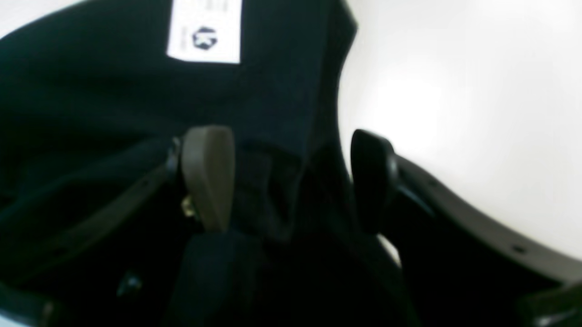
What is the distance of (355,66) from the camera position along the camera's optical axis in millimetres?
141

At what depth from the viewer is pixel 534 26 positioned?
142mm

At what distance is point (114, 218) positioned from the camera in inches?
2.42

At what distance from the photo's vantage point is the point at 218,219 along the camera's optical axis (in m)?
0.087

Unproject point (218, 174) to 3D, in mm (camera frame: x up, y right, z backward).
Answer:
(-4, -26, -88)

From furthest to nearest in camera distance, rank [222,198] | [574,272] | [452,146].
[452,146] → [222,198] → [574,272]

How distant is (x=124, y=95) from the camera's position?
0.398 ft

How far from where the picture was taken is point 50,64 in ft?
0.395

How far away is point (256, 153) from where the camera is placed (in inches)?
4.55

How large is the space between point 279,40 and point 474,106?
114 millimetres

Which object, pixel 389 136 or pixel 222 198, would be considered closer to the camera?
pixel 222 198

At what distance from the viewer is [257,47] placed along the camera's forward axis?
122 millimetres

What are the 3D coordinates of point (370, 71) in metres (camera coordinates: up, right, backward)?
(0.052, 0.044, -0.141)

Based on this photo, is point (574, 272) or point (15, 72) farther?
point (15, 72)

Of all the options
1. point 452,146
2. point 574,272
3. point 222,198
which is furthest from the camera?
point 452,146

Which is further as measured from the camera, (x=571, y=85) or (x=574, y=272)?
(x=571, y=85)

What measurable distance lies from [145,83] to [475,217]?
0.464ft

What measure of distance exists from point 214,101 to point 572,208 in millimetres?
203

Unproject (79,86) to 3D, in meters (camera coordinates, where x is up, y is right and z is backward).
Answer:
(0.038, -0.104, -0.121)

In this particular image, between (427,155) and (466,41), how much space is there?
7.0 centimetres

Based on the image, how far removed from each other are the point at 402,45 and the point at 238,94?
97mm

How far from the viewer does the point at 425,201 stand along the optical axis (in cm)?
6.7

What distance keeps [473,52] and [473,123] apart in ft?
0.134
